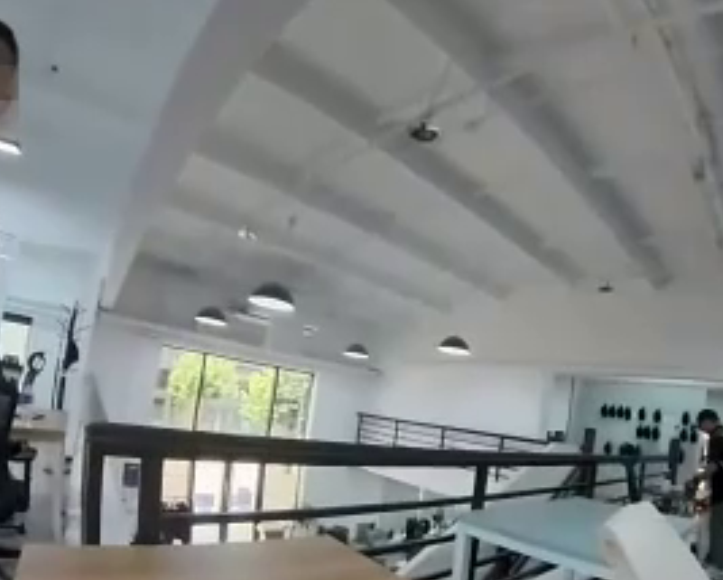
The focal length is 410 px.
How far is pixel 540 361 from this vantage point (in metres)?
5.831

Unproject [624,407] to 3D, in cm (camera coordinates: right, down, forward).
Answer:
(395.1, 168.7, 515.4)

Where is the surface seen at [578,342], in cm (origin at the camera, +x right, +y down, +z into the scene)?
(321.6, 69.7, 554.3)

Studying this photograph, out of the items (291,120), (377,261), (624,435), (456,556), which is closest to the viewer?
(456,556)

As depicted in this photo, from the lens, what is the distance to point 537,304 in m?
6.200

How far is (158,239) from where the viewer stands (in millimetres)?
7011

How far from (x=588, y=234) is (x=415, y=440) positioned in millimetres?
4221

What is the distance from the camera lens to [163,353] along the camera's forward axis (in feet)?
24.820

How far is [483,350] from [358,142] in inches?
153.06

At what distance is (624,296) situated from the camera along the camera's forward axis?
207.75 inches

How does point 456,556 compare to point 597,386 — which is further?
point 597,386

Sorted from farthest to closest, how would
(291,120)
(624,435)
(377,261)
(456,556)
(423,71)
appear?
1. (377,261)
2. (624,435)
3. (291,120)
4. (423,71)
5. (456,556)

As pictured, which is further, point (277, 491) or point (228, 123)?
point (277, 491)

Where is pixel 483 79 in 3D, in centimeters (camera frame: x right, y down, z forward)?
(77.9, -155.2, 286.0)

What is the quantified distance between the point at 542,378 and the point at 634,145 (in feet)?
12.476

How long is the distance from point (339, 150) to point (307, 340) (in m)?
3.942

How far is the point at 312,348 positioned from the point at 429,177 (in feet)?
13.818

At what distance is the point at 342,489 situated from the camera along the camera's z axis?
662.0 centimetres

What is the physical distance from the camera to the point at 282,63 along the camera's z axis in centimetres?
353.2

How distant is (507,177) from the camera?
4319 millimetres

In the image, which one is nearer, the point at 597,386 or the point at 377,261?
the point at 597,386

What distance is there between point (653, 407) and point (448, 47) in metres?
5.504

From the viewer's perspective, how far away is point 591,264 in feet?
17.797
